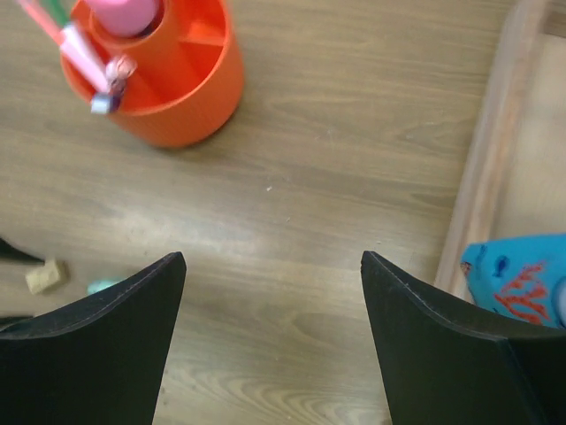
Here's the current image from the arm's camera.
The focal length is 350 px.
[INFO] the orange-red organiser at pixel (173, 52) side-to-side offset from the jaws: Left 9 cm
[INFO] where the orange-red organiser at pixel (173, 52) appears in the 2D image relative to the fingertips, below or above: Above
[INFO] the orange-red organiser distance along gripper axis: 21 cm
